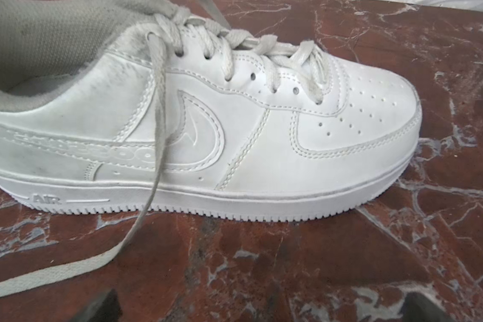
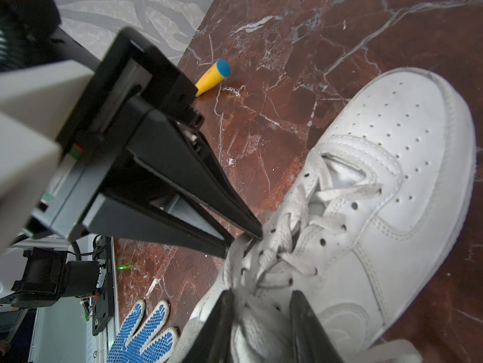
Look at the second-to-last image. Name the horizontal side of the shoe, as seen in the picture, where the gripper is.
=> right
